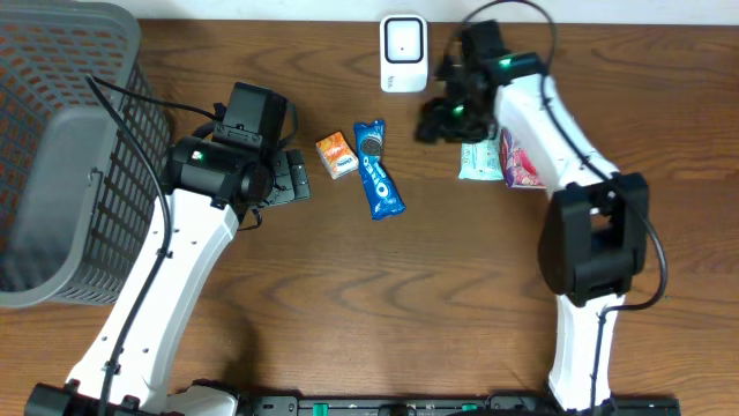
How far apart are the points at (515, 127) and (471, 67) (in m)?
0.151
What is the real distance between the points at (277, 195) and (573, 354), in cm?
40.4
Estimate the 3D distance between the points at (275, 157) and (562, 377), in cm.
45.7
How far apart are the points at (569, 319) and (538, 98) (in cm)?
25.6
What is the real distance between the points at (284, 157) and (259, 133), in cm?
11.9
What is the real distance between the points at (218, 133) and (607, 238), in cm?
41.7
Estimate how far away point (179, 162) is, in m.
0.472
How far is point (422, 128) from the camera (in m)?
0.881
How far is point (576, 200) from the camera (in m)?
0.512
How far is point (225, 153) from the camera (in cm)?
47.9
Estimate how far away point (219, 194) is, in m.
0.459
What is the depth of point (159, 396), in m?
0.416
